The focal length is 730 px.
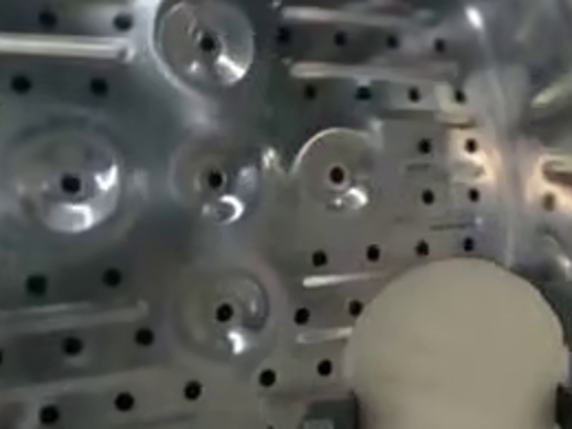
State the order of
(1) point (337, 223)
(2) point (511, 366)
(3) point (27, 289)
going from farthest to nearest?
(1) point (337, 223), (3) point (27, 289), (2) point (511, 366)

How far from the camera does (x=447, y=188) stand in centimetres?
31.8

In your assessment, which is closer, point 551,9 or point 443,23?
point 551,9

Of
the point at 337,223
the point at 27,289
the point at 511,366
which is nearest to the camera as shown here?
the point at 511,366

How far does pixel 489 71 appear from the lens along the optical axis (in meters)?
0.324

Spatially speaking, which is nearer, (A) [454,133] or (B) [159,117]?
(B) [159,117]

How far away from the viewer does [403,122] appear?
0.317 m

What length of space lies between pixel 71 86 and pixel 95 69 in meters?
0.011

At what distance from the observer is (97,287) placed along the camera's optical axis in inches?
11.02

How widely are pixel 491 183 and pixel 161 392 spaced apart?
16.4cm

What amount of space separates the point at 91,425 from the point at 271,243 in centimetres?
9.4

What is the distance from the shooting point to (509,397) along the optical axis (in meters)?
0.215

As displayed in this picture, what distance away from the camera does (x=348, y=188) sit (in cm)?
30.9

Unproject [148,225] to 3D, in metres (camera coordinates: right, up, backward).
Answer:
(-0.049, -0.004, -0.286)

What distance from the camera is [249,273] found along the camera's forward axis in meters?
0.296

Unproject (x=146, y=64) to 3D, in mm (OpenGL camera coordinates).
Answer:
(-50, 55, -287)

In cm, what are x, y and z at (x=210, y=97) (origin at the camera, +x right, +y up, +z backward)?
(-2.8, 4.5, -29.4)

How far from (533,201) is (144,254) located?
0.162 metres

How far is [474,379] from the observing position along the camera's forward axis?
218 mm

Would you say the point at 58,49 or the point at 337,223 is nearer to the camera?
the point at 58,49

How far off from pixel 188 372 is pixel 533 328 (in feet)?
0.447

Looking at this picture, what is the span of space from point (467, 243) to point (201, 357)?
0.409 ft

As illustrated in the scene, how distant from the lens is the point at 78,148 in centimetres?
27.9
